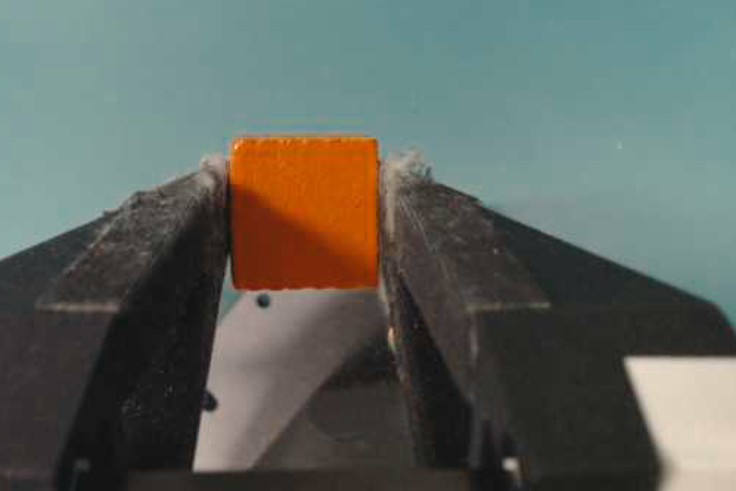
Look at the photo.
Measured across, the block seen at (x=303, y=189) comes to 2 cm.
